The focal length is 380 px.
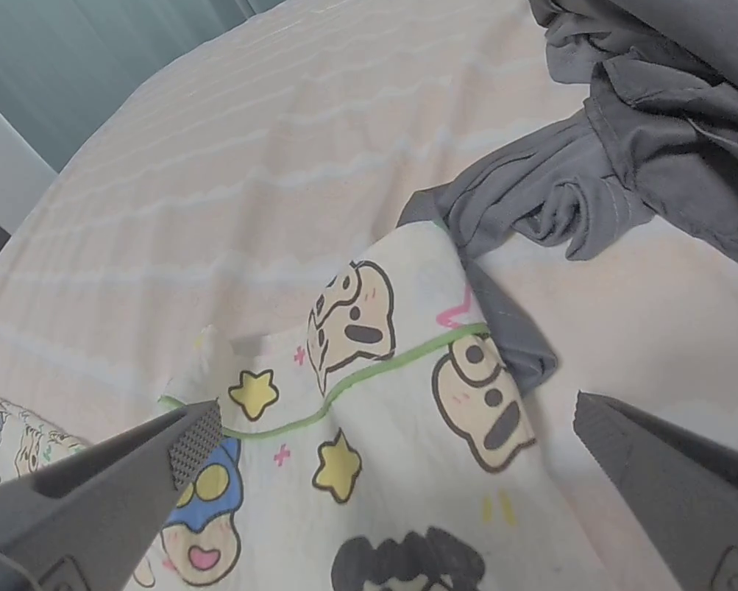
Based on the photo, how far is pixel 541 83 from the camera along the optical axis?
7.33 inches

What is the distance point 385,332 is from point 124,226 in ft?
1.117

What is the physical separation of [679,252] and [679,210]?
15mm

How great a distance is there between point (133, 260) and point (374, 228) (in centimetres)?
22.1

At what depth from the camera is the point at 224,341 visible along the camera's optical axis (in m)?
0.168

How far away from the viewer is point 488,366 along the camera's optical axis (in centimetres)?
10.2

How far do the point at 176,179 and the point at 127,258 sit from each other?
9.7cm

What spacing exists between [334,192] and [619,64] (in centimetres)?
16.3

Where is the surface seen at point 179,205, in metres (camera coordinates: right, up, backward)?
(-0.164, 0.072, -0.303)

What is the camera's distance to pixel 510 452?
0.092 meters

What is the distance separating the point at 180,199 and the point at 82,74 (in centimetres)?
172.8

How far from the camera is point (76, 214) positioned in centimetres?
45.9

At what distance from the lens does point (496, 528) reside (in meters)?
0.085

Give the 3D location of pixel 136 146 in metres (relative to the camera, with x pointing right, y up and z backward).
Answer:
(-0.371, 0.219, -0.515)

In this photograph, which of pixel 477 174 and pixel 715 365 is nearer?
pixel 715 365

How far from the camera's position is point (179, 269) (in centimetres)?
24.3

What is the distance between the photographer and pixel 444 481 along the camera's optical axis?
0.311 ft

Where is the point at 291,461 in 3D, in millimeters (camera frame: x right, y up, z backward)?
(-27, -59, -132)

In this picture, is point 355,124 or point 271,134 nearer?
point 355,124

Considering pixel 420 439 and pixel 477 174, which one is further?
pixel 477 174

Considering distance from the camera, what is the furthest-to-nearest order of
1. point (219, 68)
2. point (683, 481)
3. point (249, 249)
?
point (219, 68), point (249, 249), point (683, 481)

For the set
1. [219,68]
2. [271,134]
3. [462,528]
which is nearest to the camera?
[462,528]

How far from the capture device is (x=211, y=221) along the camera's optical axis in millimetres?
259
